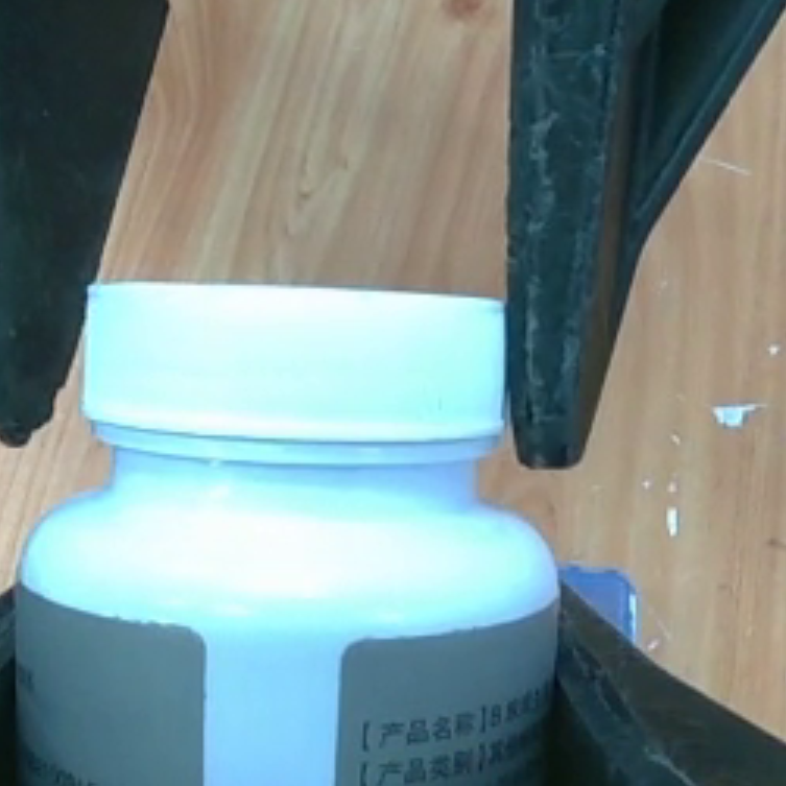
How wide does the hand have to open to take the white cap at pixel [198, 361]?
Approx. 1.2cm
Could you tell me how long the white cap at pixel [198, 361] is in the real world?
Approx. 3.5cm
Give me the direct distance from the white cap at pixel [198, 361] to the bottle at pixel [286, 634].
Approx. 2.2cm
